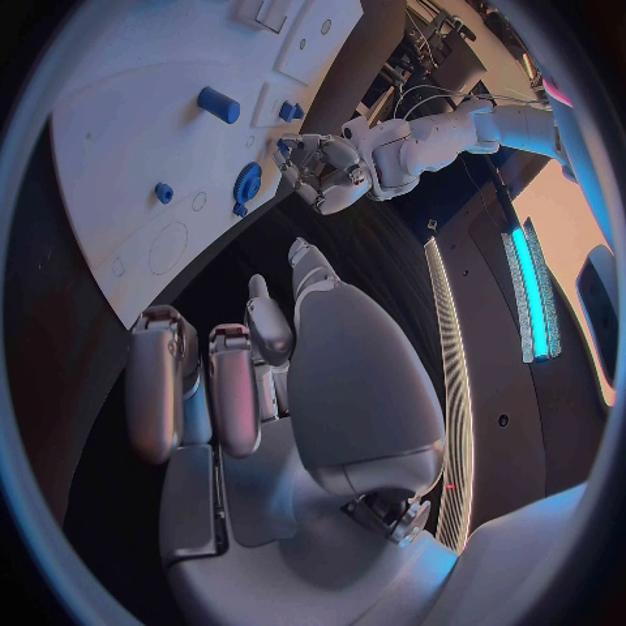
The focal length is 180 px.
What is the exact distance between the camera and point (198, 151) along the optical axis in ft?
0.430

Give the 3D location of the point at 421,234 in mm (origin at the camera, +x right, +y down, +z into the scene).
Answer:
(2131, -1186, 2803)

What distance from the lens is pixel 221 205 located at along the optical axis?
231 millimetres

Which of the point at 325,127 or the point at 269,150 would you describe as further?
the point at 325,127

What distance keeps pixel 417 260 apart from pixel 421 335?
1.245m

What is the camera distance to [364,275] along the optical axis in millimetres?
1156

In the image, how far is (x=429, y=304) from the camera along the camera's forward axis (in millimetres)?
1873

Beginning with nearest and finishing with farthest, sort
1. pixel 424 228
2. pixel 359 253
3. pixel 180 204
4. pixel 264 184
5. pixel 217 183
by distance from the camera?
pixel 180 204 < pixel 217 183 < pixel 264 184 < pixel 359 253 < pixel 424 228

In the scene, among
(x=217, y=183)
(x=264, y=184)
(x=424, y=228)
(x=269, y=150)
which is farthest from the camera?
(x=424, y=228)

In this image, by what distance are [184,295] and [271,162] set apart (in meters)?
0.261

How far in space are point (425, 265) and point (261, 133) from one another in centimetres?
300.4

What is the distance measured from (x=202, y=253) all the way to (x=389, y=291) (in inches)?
51.84

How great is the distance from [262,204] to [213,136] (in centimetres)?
25.4

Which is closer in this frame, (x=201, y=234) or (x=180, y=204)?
(x=180, y=204)

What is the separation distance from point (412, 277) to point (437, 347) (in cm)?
69.2

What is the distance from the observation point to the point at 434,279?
7.683ft

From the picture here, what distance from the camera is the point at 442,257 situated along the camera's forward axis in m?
2.406

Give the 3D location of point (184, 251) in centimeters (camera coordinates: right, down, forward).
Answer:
(-17.6, -7.0, 20.8)

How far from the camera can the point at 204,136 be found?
124mm

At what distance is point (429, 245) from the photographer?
279.7cm

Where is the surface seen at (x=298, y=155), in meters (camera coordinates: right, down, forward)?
(-0.027, -0.308, 0.367)

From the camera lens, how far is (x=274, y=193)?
0.392 m

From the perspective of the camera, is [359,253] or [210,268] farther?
[359,253]
